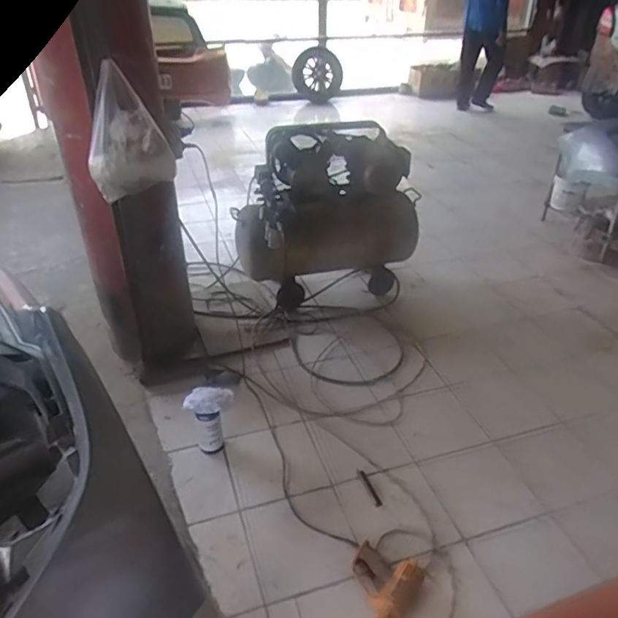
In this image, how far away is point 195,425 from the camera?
2.030 metres

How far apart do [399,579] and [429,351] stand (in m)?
1.175

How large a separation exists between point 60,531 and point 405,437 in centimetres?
150.7

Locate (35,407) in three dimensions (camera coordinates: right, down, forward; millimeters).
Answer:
(-399, 143, 786)

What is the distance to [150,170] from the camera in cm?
179.6

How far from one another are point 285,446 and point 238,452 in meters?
0.172

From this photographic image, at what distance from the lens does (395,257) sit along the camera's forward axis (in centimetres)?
289.0

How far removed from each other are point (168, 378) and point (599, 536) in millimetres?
1674

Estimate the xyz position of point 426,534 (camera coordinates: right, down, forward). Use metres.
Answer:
(0.356, 0.685, 1.640)

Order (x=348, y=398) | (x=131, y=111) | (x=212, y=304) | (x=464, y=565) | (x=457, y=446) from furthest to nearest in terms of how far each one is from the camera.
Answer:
(x=212, y=304) > (x=348, y=398) > (x=457, y=446) > (x=131, y=111) > (x=464, y=565)

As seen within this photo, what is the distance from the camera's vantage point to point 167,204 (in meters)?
2.163

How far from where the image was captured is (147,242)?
212.4cm

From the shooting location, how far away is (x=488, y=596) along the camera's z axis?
1508 millimetres

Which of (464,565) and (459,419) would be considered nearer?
(464,565)

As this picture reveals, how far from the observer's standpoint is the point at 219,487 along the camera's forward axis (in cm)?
180.6

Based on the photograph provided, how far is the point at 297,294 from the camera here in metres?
2.711

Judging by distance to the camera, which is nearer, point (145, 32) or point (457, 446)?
point (145, 32)

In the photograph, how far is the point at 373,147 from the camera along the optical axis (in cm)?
257.6

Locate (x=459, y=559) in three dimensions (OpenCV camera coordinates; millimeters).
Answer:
(440, 735, 1580)

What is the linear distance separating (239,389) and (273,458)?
16.21 inches

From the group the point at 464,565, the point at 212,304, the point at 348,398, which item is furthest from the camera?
the point at 212,304

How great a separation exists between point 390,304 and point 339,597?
5.580 feet

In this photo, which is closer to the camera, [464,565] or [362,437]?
[464,565]
